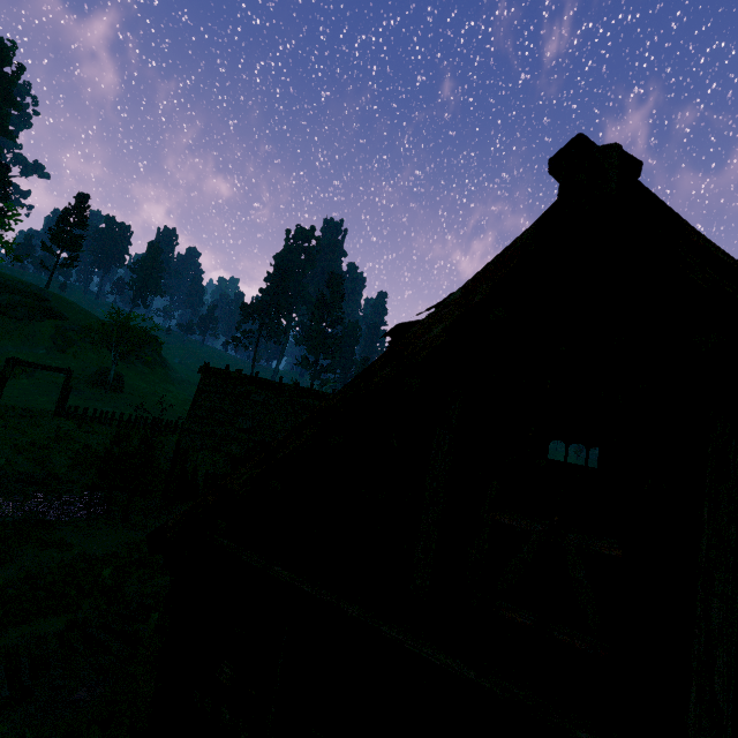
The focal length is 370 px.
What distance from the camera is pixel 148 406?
45438mm

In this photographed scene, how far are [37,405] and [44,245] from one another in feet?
125

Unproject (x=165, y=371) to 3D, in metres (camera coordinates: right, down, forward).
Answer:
(-34.68, 0.49, 62.88)

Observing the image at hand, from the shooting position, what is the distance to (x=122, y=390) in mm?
47000

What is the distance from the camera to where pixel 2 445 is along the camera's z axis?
22.2 m

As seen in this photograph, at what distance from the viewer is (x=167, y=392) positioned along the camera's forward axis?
2176 inches

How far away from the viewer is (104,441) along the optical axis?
27.8m

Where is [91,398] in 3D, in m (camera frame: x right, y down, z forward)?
(-30.39, 3.22, 40.44)

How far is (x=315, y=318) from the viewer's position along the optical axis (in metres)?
77.2

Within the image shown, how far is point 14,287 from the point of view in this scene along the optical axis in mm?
49469

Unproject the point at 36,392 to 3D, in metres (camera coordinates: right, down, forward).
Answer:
(-33.10, 2.35, 36.72)

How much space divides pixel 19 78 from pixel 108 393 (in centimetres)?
6550

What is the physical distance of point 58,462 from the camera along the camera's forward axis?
22828 millimetres

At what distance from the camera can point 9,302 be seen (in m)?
47.7
